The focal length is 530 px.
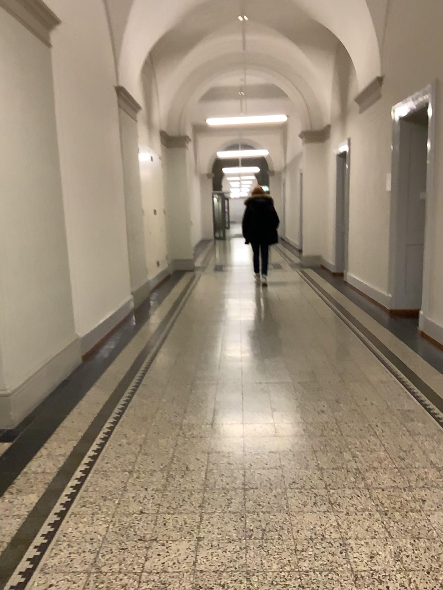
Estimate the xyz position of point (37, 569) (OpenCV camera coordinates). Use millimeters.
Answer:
(-721, 1073, 2067)

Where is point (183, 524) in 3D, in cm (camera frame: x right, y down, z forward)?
(-17, 102, 233)

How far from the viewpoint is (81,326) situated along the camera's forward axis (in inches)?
197

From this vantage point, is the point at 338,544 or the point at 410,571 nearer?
the point at 410,571

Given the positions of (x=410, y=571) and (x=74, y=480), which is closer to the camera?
(x=410, y=571)

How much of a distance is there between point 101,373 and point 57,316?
1.99ft

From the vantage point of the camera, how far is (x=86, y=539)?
7.38ft

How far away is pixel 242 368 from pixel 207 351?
23.0 inches

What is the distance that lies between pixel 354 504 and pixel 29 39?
3.85 meters

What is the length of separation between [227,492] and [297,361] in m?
2.18

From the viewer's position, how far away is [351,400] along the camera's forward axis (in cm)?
376

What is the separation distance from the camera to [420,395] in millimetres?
3839

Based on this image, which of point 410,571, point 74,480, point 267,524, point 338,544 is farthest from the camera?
point 74,480

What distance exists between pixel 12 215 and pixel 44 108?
1.20m

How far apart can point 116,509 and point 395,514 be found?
50.1 inches

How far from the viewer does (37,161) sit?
4070mm

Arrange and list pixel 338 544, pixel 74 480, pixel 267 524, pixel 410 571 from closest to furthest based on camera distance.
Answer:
pixel 410 571 < pixel 338 544 < pixel 267 524 < pixel 74 480

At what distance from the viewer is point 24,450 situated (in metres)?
3.10

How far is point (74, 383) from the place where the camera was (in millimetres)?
4238

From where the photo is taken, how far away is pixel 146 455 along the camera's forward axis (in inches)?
118

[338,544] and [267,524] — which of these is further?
[267,524]

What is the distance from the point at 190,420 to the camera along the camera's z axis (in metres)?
3.49

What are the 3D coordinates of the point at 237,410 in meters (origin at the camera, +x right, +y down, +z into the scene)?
(0.11, 0.80, 3.64)
